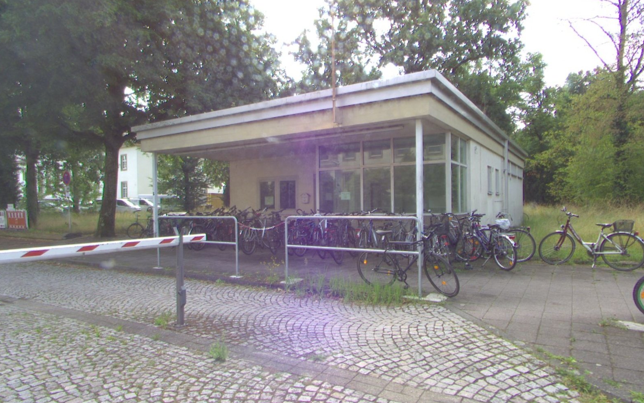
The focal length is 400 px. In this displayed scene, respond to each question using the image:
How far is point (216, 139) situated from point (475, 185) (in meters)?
7.59

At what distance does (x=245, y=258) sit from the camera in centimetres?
1015

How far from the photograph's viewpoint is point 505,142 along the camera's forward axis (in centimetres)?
1618

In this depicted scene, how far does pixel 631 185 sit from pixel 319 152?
1947cm

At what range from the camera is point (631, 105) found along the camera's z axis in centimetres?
2035

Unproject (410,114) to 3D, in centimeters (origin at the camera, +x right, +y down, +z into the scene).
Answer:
(181, -170, 830)

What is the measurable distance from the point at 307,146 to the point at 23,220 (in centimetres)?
1891

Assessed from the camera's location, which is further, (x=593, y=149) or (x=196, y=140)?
(x=593, y=149)

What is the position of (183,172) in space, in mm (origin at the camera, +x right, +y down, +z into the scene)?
(-15120, -3002, 43442)

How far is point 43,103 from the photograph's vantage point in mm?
13171

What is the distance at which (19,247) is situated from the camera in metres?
13.8

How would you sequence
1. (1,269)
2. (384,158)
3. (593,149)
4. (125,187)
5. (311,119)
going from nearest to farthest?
(311,119)
(1,269)
(384,158)
(593,149)
(125,187)

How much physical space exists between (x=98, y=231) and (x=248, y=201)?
659 cm

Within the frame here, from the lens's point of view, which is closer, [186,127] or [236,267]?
[236,267]

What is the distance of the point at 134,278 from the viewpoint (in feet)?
27.8

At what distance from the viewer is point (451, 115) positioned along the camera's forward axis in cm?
950

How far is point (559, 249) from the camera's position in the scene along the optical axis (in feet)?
27.1

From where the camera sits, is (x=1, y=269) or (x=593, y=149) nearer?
(x=1, y=269)

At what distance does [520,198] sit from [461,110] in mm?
13360

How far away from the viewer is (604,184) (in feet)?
80.7

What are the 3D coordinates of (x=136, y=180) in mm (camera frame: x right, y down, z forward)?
(-25709, -2811, 55058)

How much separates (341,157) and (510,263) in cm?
547

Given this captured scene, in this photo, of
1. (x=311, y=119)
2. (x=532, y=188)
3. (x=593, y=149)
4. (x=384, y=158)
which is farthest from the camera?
(x=532, y=188)
